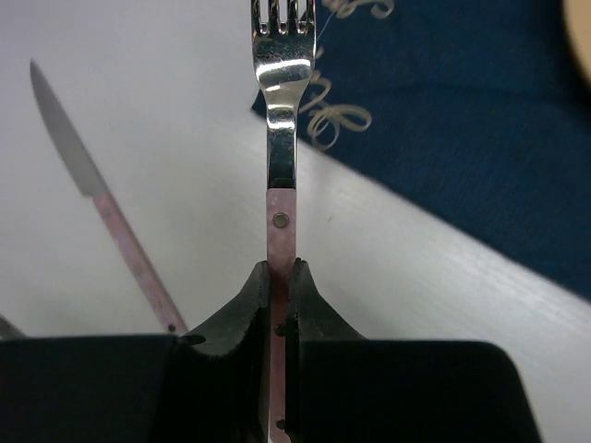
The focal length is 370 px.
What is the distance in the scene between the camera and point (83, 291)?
0.829ft

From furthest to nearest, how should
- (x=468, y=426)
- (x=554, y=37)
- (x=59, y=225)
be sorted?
(x=59, y=225), (x=554, y=37), (x=468, y=426)

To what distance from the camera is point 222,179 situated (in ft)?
0.79

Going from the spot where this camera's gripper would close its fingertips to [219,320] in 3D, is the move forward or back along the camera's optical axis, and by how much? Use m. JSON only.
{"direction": "back", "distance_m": 0.062}

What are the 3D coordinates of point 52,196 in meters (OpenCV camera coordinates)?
(-0.176, -0.020, 0.260)

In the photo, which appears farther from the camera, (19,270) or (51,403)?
(19,270)

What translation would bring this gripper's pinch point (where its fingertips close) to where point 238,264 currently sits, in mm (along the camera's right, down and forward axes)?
(-33, 7, 87)

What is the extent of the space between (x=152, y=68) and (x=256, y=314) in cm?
22.6

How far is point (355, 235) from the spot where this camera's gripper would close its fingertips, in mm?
87

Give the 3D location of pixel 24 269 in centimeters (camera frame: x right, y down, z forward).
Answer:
(-19.7, 3.2, 26.1)

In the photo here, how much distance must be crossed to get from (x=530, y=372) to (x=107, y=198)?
0.29 meters

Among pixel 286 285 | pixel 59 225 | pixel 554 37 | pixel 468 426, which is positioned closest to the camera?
pixel 468 426

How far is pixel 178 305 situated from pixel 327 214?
0.12 meters

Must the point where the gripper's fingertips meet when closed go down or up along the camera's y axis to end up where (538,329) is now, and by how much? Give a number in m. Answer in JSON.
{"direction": "down", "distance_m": 0.041}

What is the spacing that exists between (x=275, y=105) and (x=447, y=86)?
0.13m

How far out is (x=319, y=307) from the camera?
96 millimetres

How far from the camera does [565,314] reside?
0.20m

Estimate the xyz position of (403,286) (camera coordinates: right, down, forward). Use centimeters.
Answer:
(6.4, 3.8, 22.0)

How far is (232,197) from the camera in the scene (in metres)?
0.24

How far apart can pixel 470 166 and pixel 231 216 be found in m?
0.15

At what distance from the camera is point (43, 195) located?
261 millimetres

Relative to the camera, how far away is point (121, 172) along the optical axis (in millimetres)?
252

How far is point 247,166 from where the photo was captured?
23.8cm

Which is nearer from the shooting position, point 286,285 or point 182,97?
point 286,285

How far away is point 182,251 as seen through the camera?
0.24 meters

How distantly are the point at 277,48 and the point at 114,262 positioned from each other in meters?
0.19

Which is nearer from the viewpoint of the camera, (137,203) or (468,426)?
(468,426)
